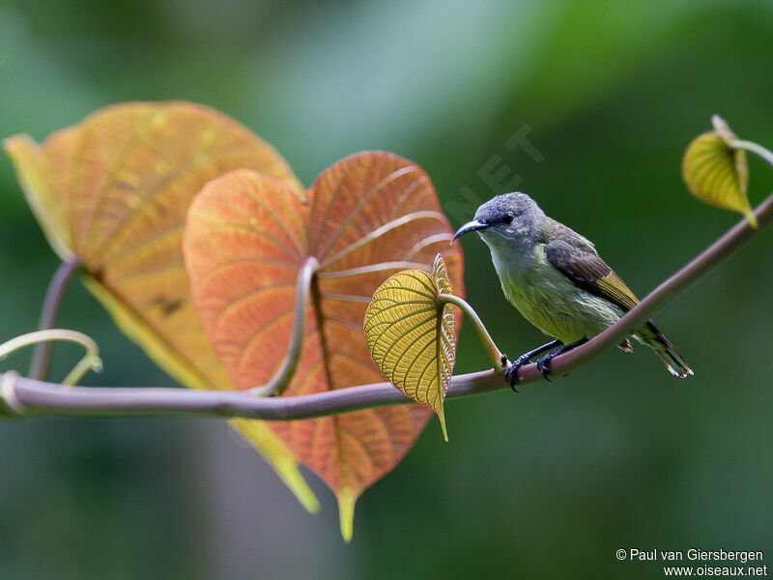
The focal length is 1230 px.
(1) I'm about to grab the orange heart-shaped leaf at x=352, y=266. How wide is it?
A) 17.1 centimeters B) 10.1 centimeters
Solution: B
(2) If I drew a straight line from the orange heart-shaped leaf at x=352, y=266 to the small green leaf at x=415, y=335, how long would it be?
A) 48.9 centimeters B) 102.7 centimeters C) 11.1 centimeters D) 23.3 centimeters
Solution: C
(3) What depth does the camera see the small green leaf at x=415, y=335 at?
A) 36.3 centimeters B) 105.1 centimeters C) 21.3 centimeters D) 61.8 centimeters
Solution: A
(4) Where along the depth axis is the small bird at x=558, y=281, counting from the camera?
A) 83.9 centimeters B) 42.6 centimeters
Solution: B
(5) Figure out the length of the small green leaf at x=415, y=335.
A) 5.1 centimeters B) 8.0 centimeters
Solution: A
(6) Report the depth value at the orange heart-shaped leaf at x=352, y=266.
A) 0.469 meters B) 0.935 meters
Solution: A
